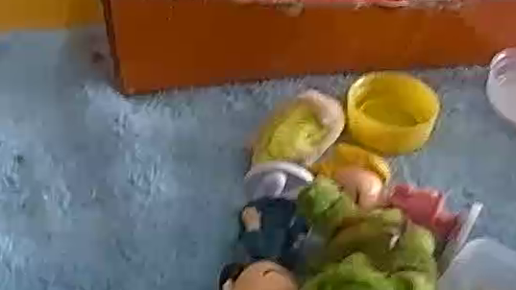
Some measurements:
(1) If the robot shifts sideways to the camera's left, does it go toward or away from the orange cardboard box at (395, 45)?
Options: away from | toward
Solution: away from
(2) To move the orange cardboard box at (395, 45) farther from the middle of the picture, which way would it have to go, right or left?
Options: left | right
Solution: right
